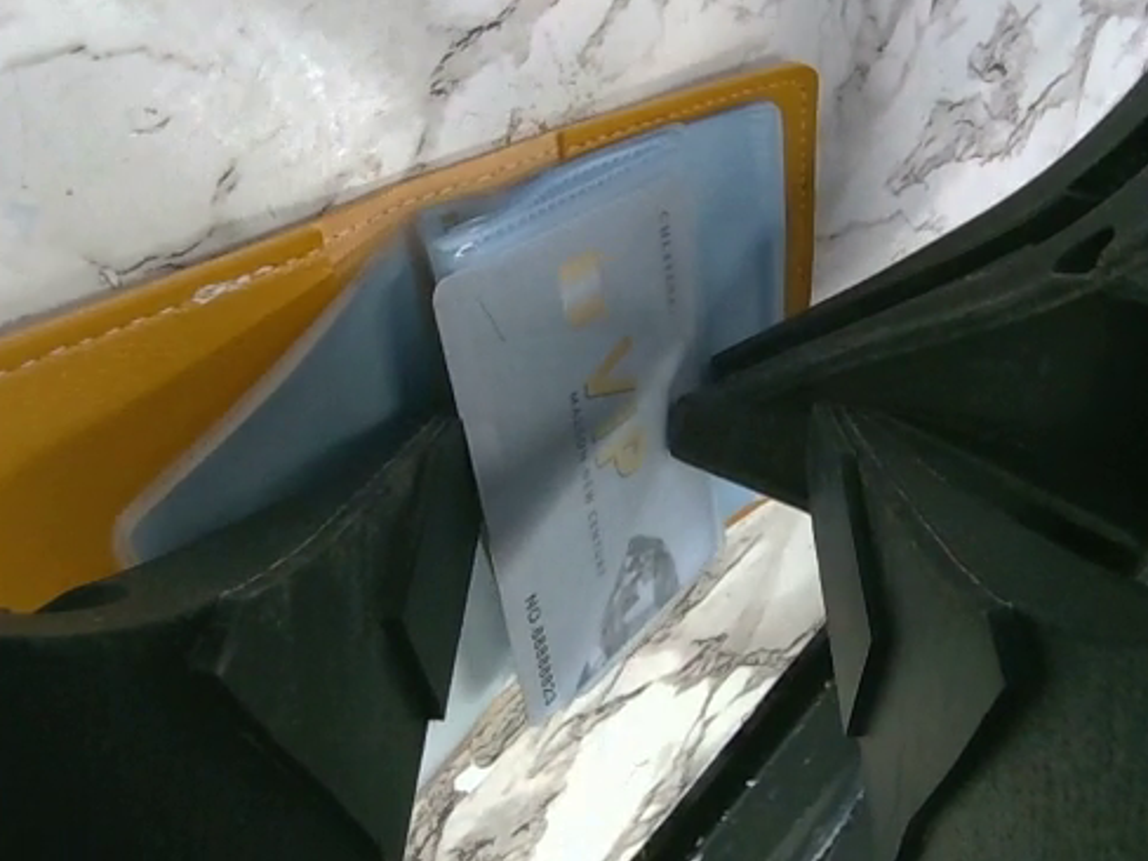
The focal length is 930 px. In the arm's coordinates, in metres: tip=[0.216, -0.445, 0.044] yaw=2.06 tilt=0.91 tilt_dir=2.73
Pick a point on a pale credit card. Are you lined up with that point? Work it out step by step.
Pale credit card: at (568, 332)
Going straight down, the gripper lands at: (598, 403)
Error right in the image ≈ -0.005 m
Error up in the image ≈ 0.015 m
Image right, in the arm's axes = (cos(yaw), sin(yaw)) = (cos(2.06), sin(2.06)) = (-0.470, 0.883)
Image up, in the arm's axes = (-sin(yaw), cos(yaw)) = (-0.883, -0.470)
Move = error right · image right + error up · image up = -0.005 · (-0.470, 0.883) + 0.015 · (-0.883, -0.470) = (-0.011, -0.011) m
Goal = tip + move = (0.216, -0.445) + (-0.011, -0.011) = (0.205, -0.456) m
Distance to move = √((-0.011)² + (-0.011)²) = 0.016 m
Lined up (within 0.02 m)? 0.016 < 0.02, so yes
